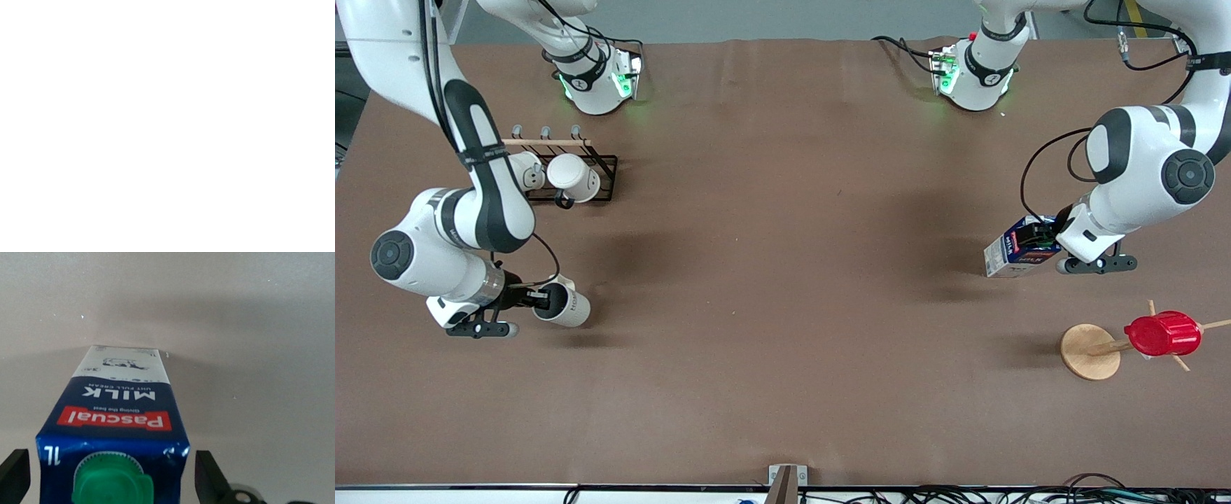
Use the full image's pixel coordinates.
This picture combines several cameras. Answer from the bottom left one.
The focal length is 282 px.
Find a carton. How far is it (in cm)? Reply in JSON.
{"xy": [117, 408], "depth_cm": 16.2}
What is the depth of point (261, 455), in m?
0.350
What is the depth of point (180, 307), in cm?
30.0
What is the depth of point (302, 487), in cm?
36.4
